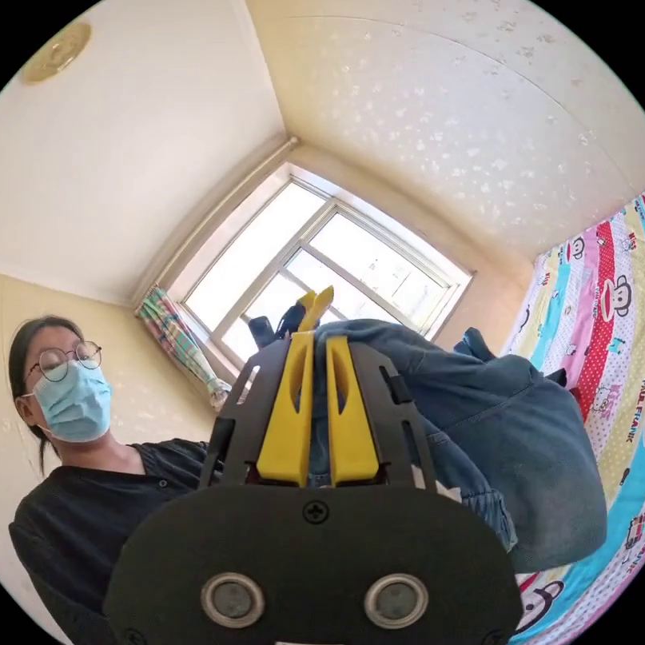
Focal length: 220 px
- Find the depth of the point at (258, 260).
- 1.80 metres
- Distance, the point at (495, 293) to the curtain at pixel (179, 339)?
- 2.28 metres
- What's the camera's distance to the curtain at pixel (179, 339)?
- 1.40 metres
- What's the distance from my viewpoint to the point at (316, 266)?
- 1.71 metres
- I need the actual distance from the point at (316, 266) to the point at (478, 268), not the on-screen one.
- 1.21 metres
